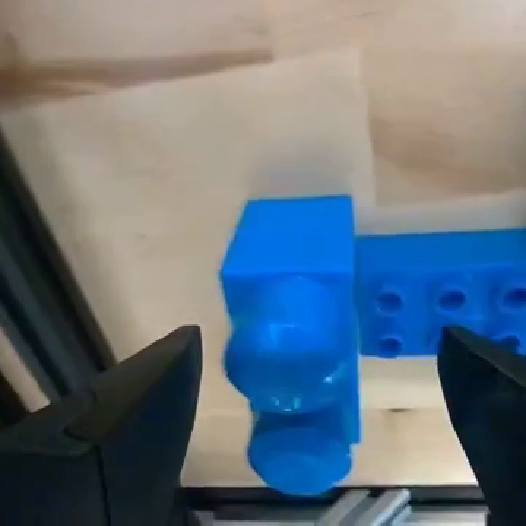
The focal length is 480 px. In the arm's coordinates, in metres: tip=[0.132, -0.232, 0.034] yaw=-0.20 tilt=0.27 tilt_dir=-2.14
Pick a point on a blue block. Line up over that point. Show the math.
Blue block: pixel (510, 284)
Going straight down, the gripper lands at: (325, 349)
Gap right in the picture ≈ 0.047 m
Gap up in the picture ≈ 0.005 m
Picture right, in the arm's axes = (cos(yaw), sin(yaw)) = (cos(-0.20), sin(-0.20)) = (0.980, -0.199)
Picture up, in the arm's axes = (-sin(yaw), cos(yaw)) = (0.199, 0.980)
Move = gap right × picture right + gap up × picture up = 0.047 × (0.980, -0.199) + 0.005 × (0.199, 0.980) = (0.047, -0.004) m
Target = tip + move = (0.132, -0.232) + (0.047, -0.004) = (0.179, -0.236) m
Distance to move = √(0.047² + (-0.004)²) = 0.047 m
Lined up before moving (within 0.02 m)? 0.047 ≥ 0.02, so no
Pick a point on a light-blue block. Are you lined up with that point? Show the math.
Light-blue block: pixel (287, 269)
Going straight down, the gripper lands at: (325, 349)
Gap right in the picture ≈ -0.009 m
Gap up in the picture ≈ 0.019 m
Picture right, in the arm's axes = (cos(yaw), sin(yaw)) = (cos(-0.20), sin(-0.20)) = (0.980, -0.199)
Picture up, in the arm's axes = (-sin(yaw), cos(yaw)) = (0.199, 0.980)
Move = gap right × picture right + gap up × picture up = -0.009 × (0.980, -0.199) + 0.019 × (0.199, 0.980) = (-0.005, 0.020) m
Target = tip + move = (0.132, -0.232) + (-0.005, 0.020) = (0.127, -0.212) m
Distance to move = √((-0.005)² + 0.020²) = 0.021 m
Lined up (within 0.02 m)? 0.021 ≥ 0.02, so no
